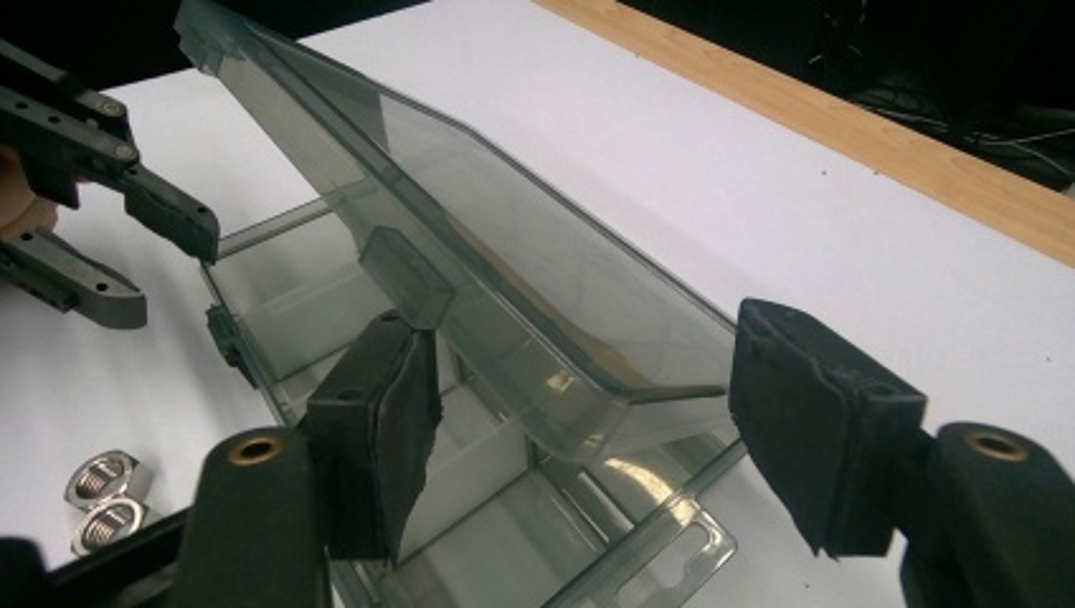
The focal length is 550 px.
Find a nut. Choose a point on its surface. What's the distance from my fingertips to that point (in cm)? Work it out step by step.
Where the fingertips would meet: pixel (580, 336), depth ≈ 11.2 cm
Nut: pixel (110, 475), depth ≈ 19.8 cm
Forward = object depth - fingertip depth = 19.8 - 11.2 = 8.6 cm
Right of the fingertips ≈ -16.3 cm
Down from the fingertips ≈ 5.6 cm
Straight-line distance = sqrt(forward^2 + right^2 + down^2) = sqrt(8.6^2 + (-16.3)^2 + 5.6^2) = 19.3 cm
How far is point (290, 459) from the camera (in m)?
0.062
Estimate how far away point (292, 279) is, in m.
0.264
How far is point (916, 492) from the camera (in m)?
0.065
